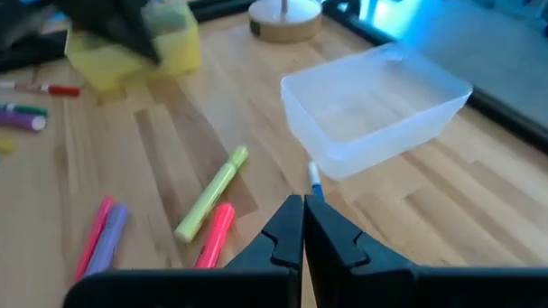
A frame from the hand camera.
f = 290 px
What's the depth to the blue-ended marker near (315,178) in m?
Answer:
0.31 m
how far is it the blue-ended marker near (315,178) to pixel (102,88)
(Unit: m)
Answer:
0.36 m
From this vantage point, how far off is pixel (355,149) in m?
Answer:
0.28 m
